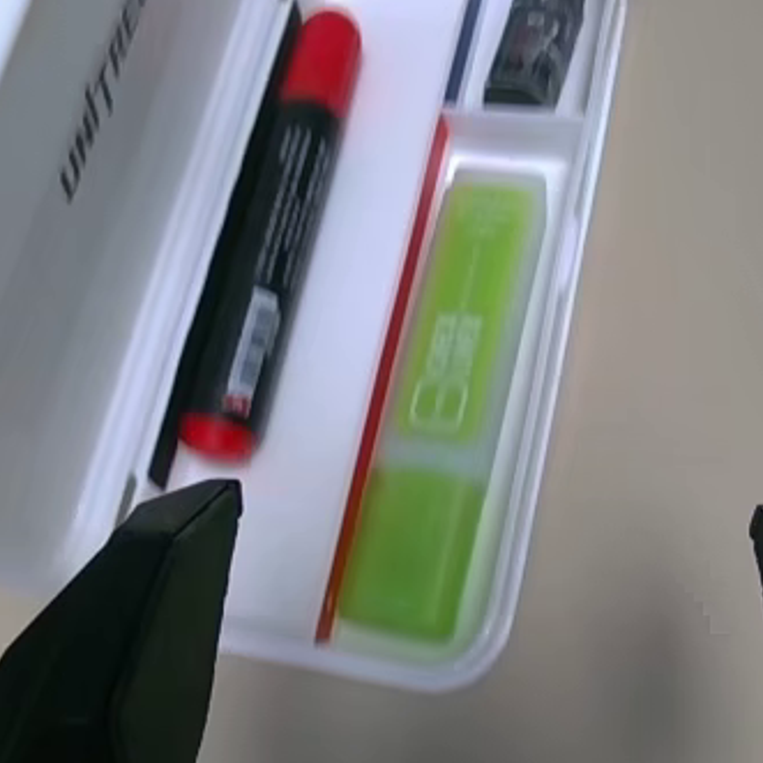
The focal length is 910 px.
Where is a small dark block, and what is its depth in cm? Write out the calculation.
Location: (540, 42)
Opposite edges: (504, 30), (572, 52)
Size in pixels = √((572 − 504)² + (52 − 30)²) = 71 px
True size ≈ 1.8 cm
Distance from the camera = focal length × true size / size in pixels = 910 × 1.8 / 71 = 23.1 cm
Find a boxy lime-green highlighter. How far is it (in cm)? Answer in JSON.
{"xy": [452, 406], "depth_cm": 19.8}
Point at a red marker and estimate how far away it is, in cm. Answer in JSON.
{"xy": [268, 245], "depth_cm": 21.6}
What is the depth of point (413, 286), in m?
0.219
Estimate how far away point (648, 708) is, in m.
0.182
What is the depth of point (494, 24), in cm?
23.8
